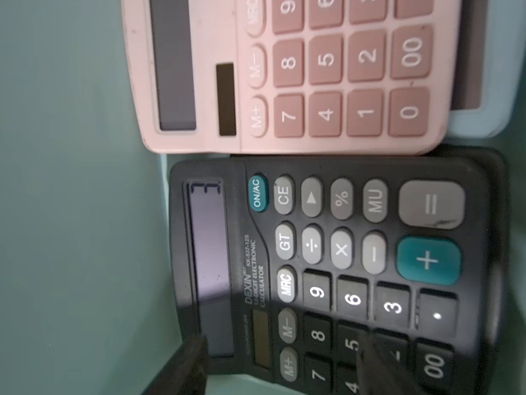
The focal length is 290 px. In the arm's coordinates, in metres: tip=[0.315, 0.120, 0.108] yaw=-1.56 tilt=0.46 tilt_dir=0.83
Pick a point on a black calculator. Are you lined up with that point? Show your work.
Black calculator: at (320, 249)
Spot straight below the gripper: (318, 286)
Offset right in the image ≈ 0.000 m
Offset up in the image ≈ 0.017 m
Image right, in the arm's axes = (cos(yaw), sin(yaw)) = (cos(-1.56), sin(-1.56)) = (0.011, -1.000)
Image up, in the arm's axes = (-sin(yaw), cos(yaw)) = (1.000, 0.011)
Move = offset right × image right + offset up × image up = 0.000 × (0.011, -1.000) + 0.017 × (1.000, 0.011) = (0.017, 0.000) m
New position = tip + move = (0.315, 0.120) + (0.017, 0.000) = (0.332, 0.120) m
Length of the move = √(0.017² + 0.000²) = 0.017 m
Lined up (within 0.02 m)? 0.017 < 0.02, so yes
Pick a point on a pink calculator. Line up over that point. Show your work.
Pink calculator: at (291, 35)
Spot straight below the gripper: (318, 286)
Offset right in the image ≈ -0.013 m
Offset up in the image ≈ 0.103 m
Image right, in the arm's axes = (cos(yaw), sin(yaw)) = (cos(-1.56), sin(-1.56)) = (0.011, -1.000)
Image up, in the arm's axes = (-sin(yaw), cos(yaw)) = (1.000, 0.011)
Move = offset right × image right + offset up × image up = -0.013 × (0.011, -1.000) + 0.103 × (1.000, 0.011) = (0.103, 0.014) m
New position = tip + move = (0.315, 0.120) + (0.103, 0.014) = (0.418, 0.134) m
Length of the move = √(0.103² + 0.014²) = 0.104 m
Lined up before the move (within 0.02 m)? 0.104 ≥ 0.02, so no
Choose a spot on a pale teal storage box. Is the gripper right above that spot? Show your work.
Pale teal storage box: at (33, 319)
Spot straight below the gripper: (318, 286)
Offset right in the image ≈ -0.095 m
Offset up in the image ≈ 0.001 m
Image right, in the arm's axes = (cos(yaw), sin(yaw)) = (cos(-1.56), sin(-1.56)) = (0.011, -1.000)
Image up, in the arm's axes = (-sin(yaw), cos(yaw)) = (1.000, 0.011)
Move = offset right × image right + offset up × image up = -0.095 × (0.011, -1.000) + 0.001 × (1.000, 0.011) = (0.000, 0.095) m
New position = tip + move = (0.315, 0.120) + (0.000, 0.095) = (0.315, 0.215) m
Length of the move = √(0.000² + 0.095²) = 0.095 m
Lined up (within 0.02 m)? 0.095 ≥ 0.02, so no
